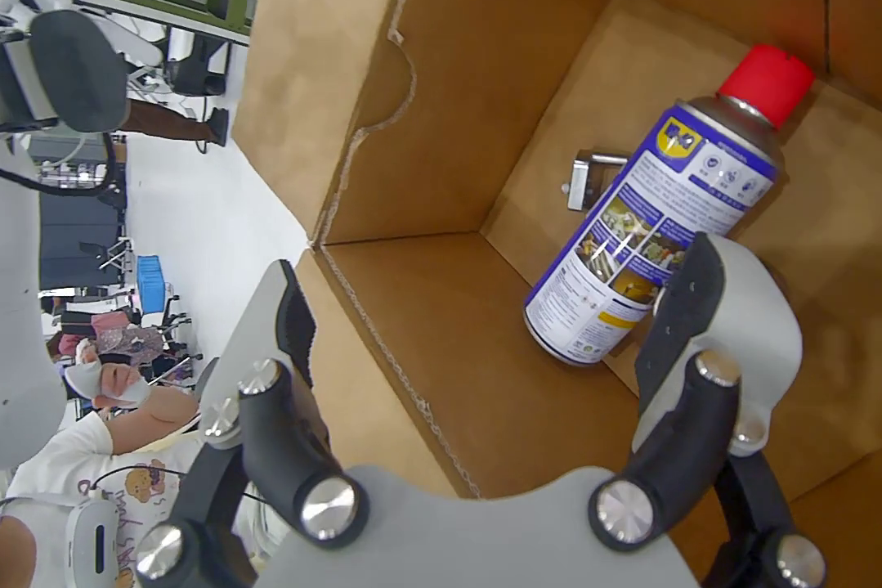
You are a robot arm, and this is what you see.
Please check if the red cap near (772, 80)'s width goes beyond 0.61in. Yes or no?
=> yes
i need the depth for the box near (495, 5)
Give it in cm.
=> 20.5cm.
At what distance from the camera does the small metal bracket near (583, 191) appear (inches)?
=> Maybe 10.5in.
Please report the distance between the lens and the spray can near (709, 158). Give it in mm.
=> It's 178mm away.
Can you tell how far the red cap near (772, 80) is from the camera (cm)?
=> The camera is 17.3cm from the red cap near (772, 80).
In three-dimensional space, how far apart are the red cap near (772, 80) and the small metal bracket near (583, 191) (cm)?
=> Roughly 12.4cm.
